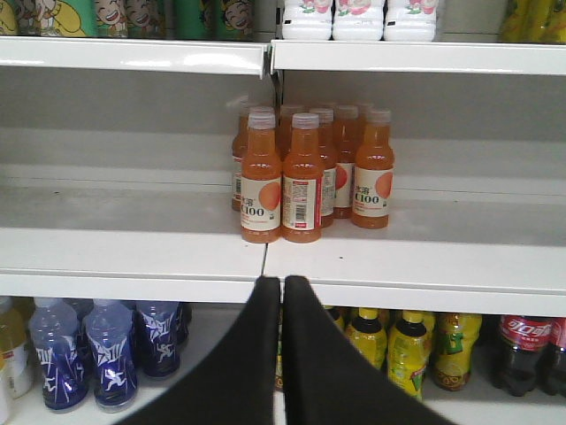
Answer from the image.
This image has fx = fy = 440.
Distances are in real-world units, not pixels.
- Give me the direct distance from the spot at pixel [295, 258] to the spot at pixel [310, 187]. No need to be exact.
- About 11 centimeters.
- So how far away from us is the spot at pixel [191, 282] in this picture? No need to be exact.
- Close to 58 centimeters.
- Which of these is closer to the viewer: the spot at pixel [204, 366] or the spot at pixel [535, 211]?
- Looks like the spot at pixel [204, 366].
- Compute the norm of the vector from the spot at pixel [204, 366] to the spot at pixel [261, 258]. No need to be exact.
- That's roughly 56 centimeters.
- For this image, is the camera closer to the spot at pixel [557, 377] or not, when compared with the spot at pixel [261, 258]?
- No
